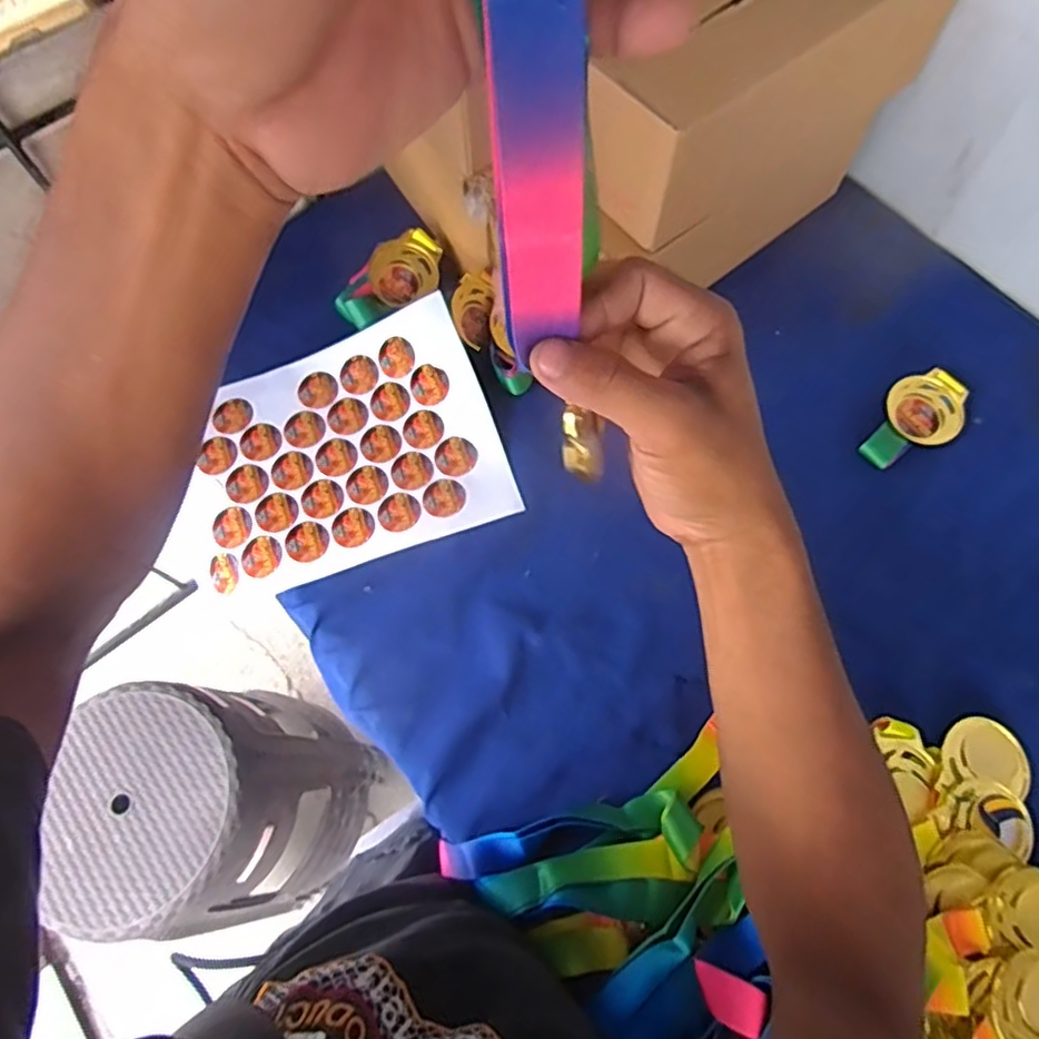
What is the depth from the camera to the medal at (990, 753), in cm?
48.8
